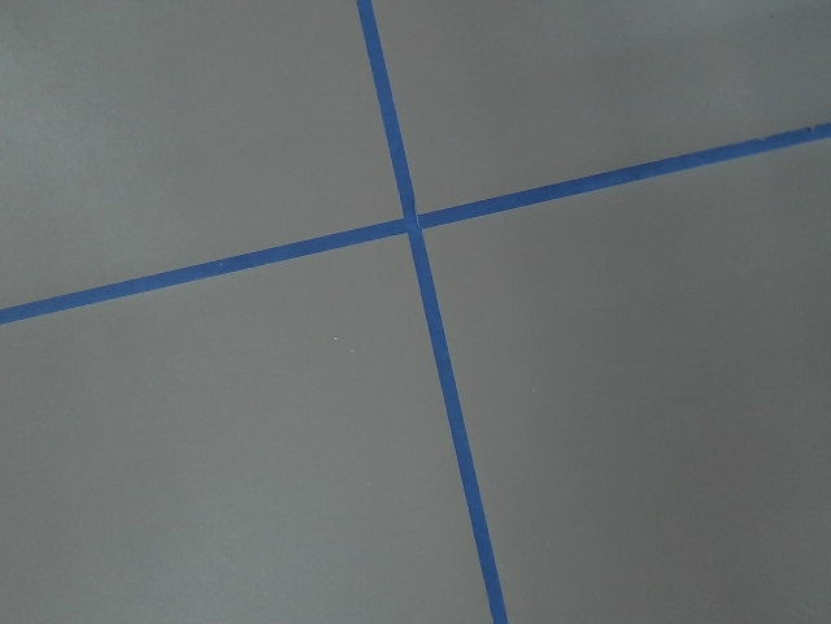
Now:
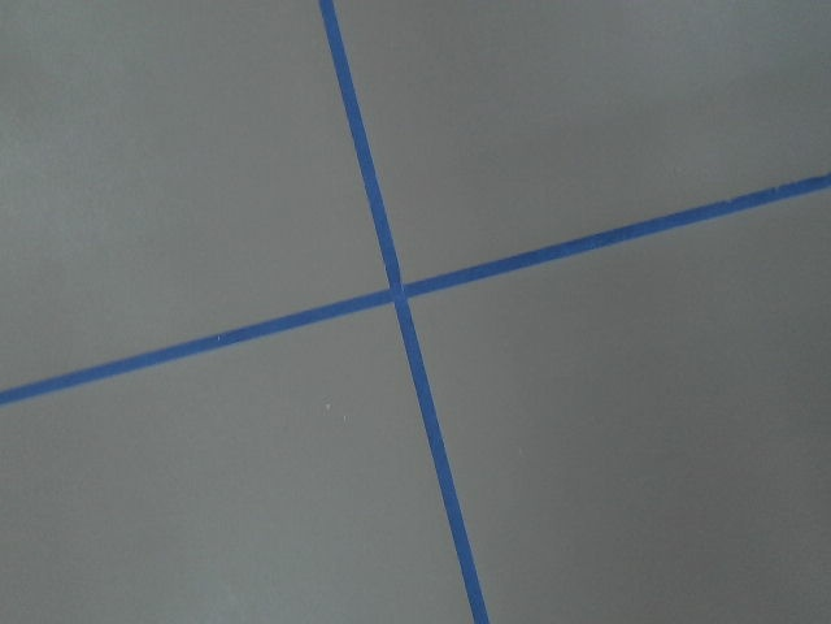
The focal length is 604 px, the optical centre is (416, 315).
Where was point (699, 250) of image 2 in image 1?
[728, 188]
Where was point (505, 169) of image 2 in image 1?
[530, 96]
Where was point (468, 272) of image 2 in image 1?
[486, 203]
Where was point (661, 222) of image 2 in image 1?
[691, 158]
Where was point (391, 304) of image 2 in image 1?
[405, 235]
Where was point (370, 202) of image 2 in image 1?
[387, 125]
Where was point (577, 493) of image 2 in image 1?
[589, 436]
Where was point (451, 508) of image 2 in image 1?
[459, 447]
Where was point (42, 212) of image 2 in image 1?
[39, 124]
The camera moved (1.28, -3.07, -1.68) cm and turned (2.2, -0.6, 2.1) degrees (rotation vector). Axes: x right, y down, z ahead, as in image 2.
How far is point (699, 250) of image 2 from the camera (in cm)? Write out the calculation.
In image 1: (728, 188)
Lens distortion: small
Without the rotation = (728, 188) rotated by (-2.2, 0.6, -2.1) degrees = (729, 200)
Shift in y = 200 - 250 = -50 px
Pixels from centre = 200 - 315 = -115 px
Depth = (focal length × move down - pixels from centre × move ahead) / shift = (604 × (-3.07) - (-115) × (-1.68)) / (-50) = (-1854.28 - 193.2) / (-50) = -2047.48 / (-50) = 40.9 cm
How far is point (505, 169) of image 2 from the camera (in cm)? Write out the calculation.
In image 1: (530, 96)
Lens distortion: small
Without the rotation = (530, 96) rotated by (-2.2, 0.6, -2.1) degrees = (527, 117)
Shift in y = 117 - 169 = -52 px
Pixels from centre = 117 - 315 = -198 px
Depth = (focal length × move down - pixels from centre × move ahead) / shift = (604 × (-3.07) - (-198) × (-1.68)) / (-52) = (-1854.28 - 332.64) / (-52) = -2186.92 / (-52) = 42.1 cm
